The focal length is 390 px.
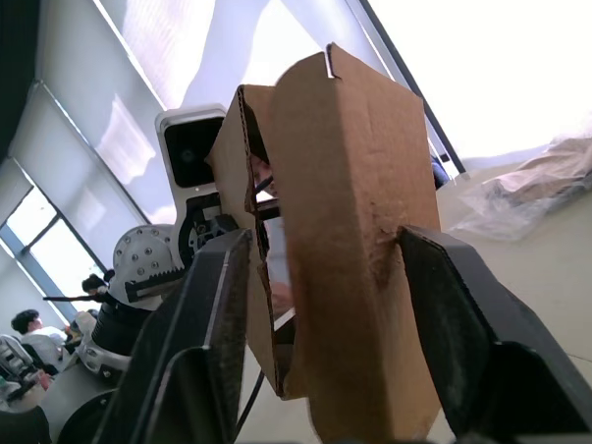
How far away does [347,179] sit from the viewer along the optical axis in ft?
0.287

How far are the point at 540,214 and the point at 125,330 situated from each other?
1.672 feet

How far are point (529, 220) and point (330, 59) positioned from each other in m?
0.519

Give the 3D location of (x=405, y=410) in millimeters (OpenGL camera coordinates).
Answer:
(26, -45, -92)

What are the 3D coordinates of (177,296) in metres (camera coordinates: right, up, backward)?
(-0.021, -0.013, -0.069)

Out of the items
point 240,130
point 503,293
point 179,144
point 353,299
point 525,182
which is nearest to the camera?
point 503,293

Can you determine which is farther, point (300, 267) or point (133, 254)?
point (133, 254)

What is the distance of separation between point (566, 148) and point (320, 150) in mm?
666

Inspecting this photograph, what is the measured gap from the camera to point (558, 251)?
0.429 m

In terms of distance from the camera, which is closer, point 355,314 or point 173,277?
point 355,314

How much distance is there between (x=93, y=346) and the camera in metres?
0.301

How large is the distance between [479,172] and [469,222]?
0.878 ft

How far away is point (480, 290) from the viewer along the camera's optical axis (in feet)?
0.215

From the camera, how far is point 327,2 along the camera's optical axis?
1.083m

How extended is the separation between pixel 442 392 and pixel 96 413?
0.973ft

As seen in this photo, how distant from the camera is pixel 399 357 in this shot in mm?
92

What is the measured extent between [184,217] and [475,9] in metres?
0.854

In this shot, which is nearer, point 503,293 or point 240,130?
point 503,293

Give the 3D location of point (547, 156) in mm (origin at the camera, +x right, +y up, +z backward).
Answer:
(405, 105, -608)

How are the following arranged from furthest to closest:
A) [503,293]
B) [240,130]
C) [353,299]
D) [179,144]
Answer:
1. [179,144]
2. [240,130]
3. [353,299]
4. [503,293]

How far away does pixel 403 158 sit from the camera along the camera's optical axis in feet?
0.380

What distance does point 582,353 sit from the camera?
300mm

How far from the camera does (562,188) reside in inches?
19.75
